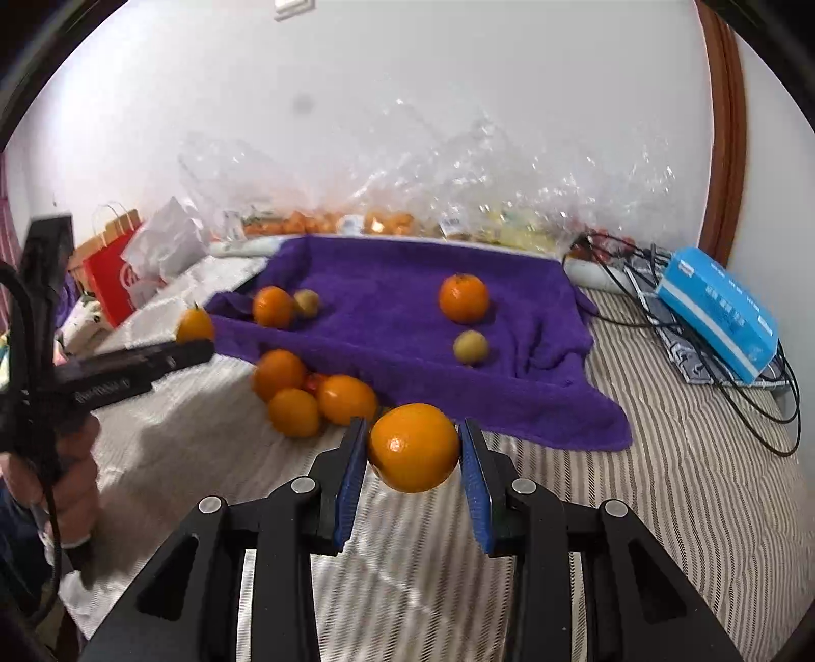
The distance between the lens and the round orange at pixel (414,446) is 10.1 centimetres.
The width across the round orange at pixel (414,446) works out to 3.2 centimetres.
